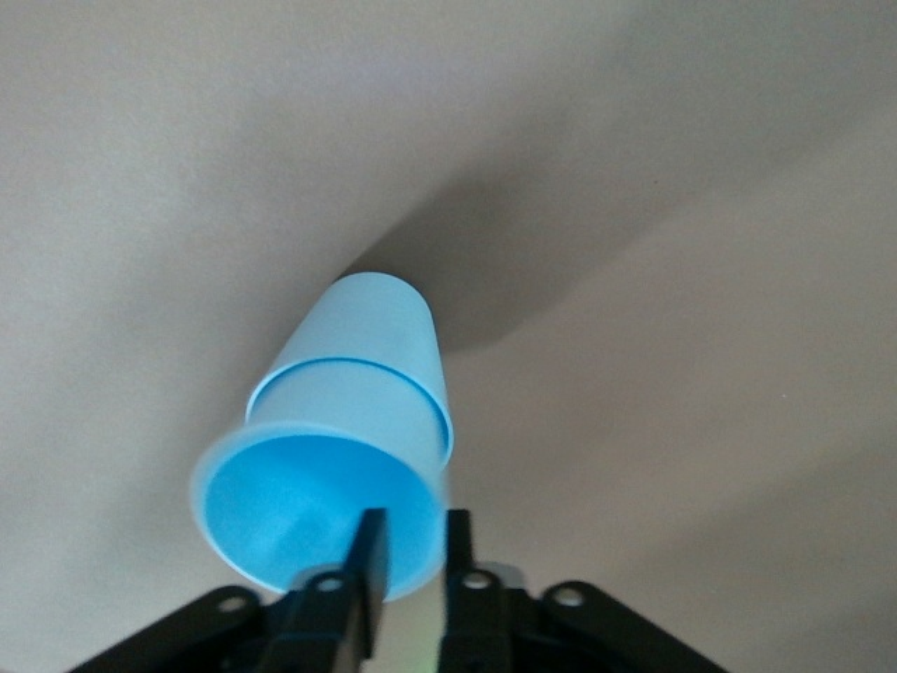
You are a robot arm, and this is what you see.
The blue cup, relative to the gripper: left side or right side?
left
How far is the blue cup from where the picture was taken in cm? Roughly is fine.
approximately 14cm
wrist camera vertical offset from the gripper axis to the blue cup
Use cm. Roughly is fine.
up 4cm
